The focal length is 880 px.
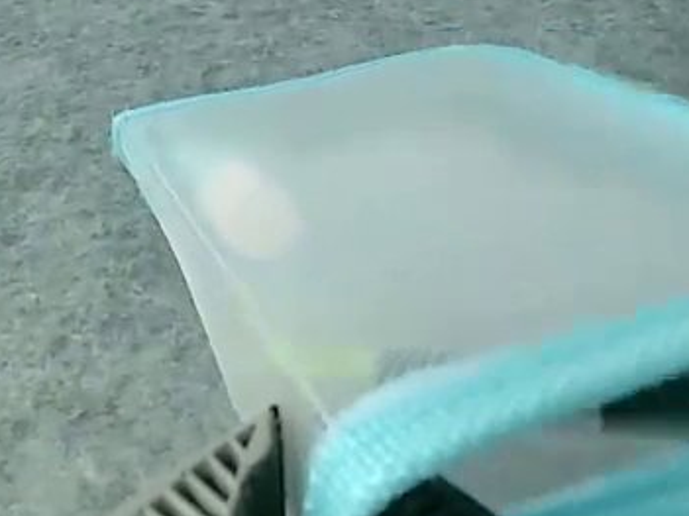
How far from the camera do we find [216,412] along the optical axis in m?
0.227

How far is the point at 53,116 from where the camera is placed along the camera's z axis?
0.312 metres

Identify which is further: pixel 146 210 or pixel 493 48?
pixel 493 48

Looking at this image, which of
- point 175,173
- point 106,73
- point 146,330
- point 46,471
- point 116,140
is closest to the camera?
point 46,471

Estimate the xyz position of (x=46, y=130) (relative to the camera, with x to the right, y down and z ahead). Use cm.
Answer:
(-10.1, -4.3, 30.7)

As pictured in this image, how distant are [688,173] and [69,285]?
0.592ft

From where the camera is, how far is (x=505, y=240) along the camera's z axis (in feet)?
0.757

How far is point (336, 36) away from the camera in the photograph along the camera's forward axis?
0.328m

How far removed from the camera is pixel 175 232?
0.263 m

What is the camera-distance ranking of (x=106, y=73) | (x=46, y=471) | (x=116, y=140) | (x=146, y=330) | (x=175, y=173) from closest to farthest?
(x=46, y=471) → (x=146, y=330) → (x=175, y=173) → (x=116, y=140) → (x=106, y=73)

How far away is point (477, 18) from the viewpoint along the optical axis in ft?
1.073

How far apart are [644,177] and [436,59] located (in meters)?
0.090

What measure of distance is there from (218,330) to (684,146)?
0.145 m

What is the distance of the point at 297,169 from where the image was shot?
257 millimetres

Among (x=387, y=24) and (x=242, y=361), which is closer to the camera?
(x=242, y=361)

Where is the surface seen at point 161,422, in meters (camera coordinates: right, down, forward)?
(-0.046, 0.042, 0.227)

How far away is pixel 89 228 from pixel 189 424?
0.081 metres

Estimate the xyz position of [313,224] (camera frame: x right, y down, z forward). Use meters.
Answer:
(-0.008, -0.009, 0.239)

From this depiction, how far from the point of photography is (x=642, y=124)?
265mm

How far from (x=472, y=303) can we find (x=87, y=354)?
10.6 centimetres

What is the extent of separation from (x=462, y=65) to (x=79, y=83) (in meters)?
0.136

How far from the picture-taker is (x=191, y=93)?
1.025ft

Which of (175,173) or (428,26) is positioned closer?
(175,173)
